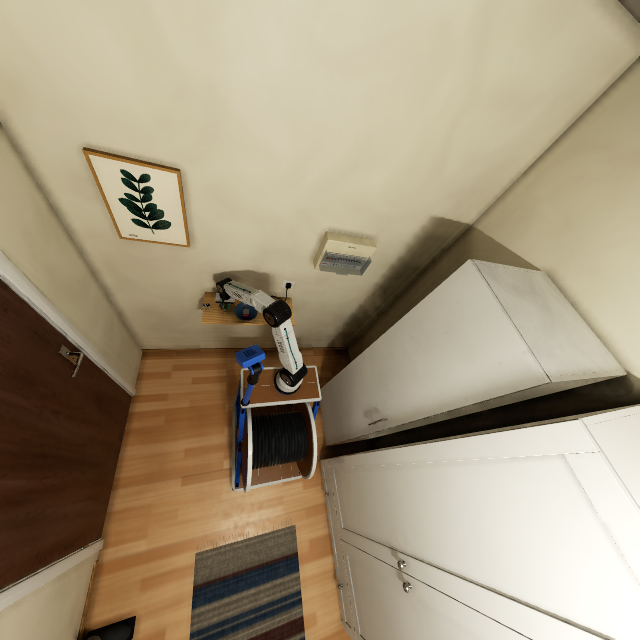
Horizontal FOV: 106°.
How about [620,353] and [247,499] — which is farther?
[247,499]

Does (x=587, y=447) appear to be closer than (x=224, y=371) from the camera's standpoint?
Yes

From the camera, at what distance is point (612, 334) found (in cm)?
92.7

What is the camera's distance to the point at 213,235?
1.25m

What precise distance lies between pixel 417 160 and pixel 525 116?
44.3cm

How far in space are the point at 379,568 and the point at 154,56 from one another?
7.608 feet

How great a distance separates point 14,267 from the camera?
81.8 cm

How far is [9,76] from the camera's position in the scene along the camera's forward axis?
2.261 ft

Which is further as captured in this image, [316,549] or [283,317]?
[316,549]

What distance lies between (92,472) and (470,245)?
2623 millimetres

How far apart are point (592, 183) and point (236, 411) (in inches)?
93.79

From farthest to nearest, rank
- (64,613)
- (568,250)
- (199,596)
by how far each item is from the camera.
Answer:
1. (199,596)
2. (64,613)
3. (568,250)

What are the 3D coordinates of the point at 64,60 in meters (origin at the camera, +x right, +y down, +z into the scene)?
(-0.724, -0.735, 0.680)

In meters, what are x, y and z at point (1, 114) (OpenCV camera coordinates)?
(-0.997, -0.643, 0.752)

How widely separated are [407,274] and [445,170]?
2.517 feet

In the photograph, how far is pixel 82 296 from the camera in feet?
4.05

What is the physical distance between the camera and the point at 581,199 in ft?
3.35

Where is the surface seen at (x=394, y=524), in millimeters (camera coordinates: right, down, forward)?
(371, 1019, 1197)

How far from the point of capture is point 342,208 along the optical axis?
48.71 inches

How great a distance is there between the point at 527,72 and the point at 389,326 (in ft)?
5.36

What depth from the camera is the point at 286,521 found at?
1876 mm

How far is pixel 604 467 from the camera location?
0.54 metres

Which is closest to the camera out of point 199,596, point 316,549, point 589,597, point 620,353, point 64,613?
point 589,597
